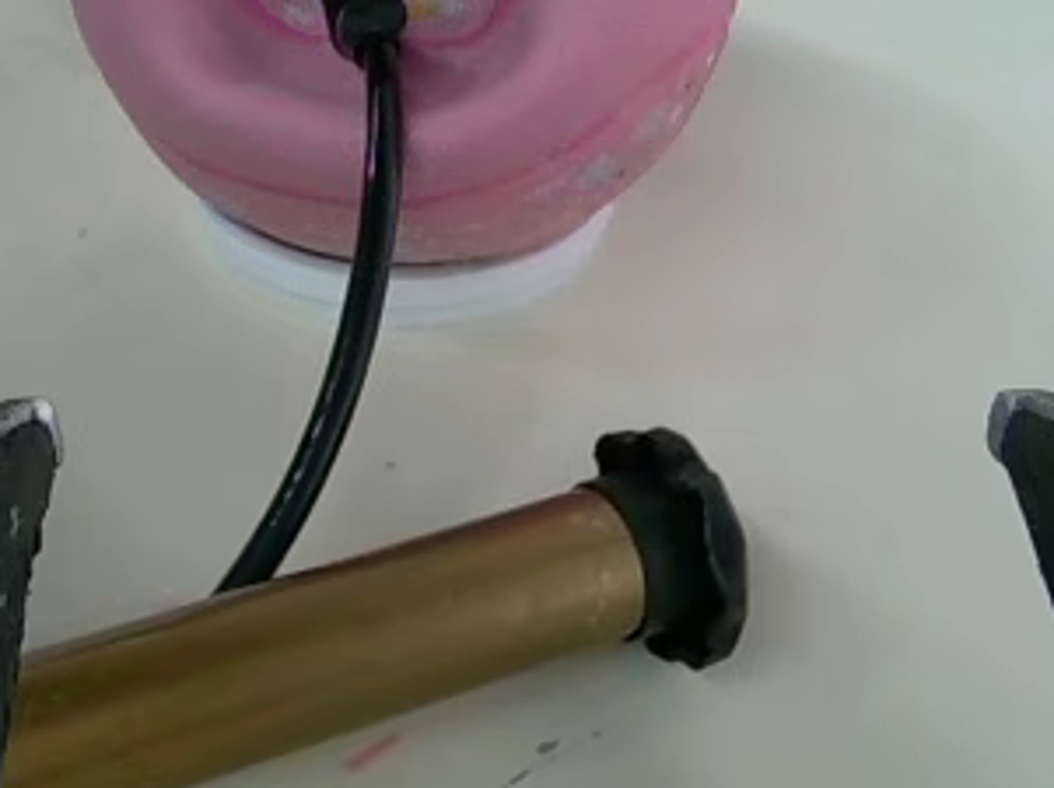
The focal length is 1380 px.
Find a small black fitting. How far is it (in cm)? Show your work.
Location: (656, 478)
Endpoints: (641, 436), (715, 662)
Apparent span = sqrt((715 - 641)^2 + (662 - 436)^2) = 238 px
True span: about 4.4 cm
Distance = focal length * true span / apparent span = 1380 * 4.4 / 238 = 25.5 cm
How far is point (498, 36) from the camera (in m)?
0.30
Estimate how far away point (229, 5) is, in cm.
32.2
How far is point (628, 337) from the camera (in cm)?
33.9
